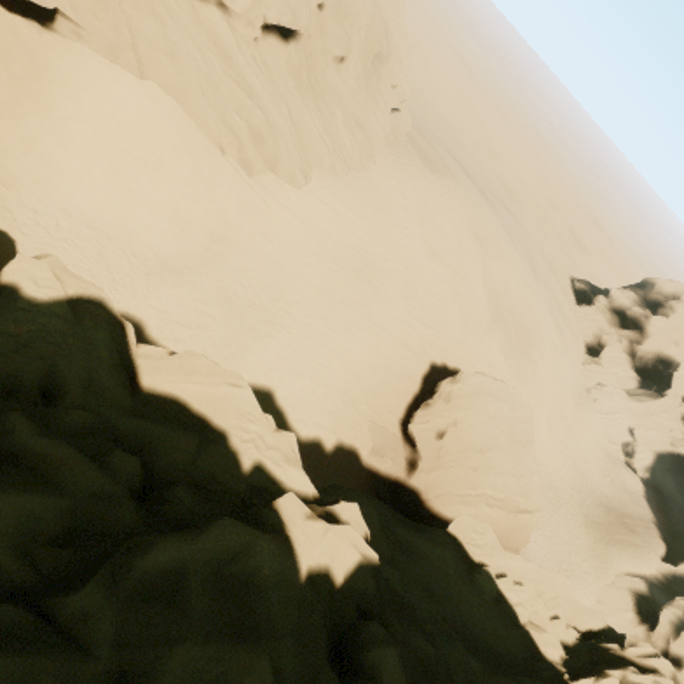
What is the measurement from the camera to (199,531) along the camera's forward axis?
620 centimetres

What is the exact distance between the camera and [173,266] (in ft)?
80.0

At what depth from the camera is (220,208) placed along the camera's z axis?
26.4 m

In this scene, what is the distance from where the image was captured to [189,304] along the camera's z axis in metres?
24.3

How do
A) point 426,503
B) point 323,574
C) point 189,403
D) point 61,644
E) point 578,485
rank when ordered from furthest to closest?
point 578,485 > point 426,503 > point 189,403 > point 323,574 > point 61,644

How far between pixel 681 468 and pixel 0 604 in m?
65.0

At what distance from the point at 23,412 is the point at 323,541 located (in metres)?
4.26

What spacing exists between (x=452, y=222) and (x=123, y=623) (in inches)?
1633

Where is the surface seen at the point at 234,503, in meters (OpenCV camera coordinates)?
(-1.62, 2.40, 8.49)

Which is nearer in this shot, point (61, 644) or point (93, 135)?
point (61, 644)

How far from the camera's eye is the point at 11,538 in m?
5.82

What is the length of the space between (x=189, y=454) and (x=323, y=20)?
29123mm

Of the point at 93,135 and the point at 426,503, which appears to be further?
the point at 426,503

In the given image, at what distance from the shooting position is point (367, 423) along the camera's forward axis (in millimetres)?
29221

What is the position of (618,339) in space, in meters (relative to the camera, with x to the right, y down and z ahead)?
(37.34, -0.57, 75.93)

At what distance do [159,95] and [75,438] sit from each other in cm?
2026

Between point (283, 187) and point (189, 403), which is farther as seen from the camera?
point (283, 187)

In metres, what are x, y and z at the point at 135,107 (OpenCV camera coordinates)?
(-8.61, -9.81, 22.73)

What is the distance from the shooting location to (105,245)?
881 inches

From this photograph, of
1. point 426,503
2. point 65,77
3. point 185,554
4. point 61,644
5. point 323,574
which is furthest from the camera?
point 426,503

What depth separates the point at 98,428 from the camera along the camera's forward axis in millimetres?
7833

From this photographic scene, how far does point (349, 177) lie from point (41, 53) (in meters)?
18.9

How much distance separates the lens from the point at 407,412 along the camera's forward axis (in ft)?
104
